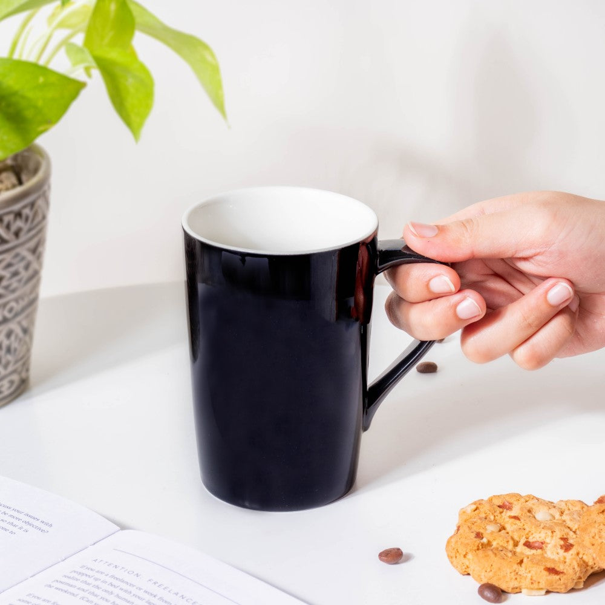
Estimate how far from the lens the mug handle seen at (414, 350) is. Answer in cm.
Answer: 60.0 cm.
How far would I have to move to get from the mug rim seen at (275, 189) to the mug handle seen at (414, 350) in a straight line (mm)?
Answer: 97 mm.
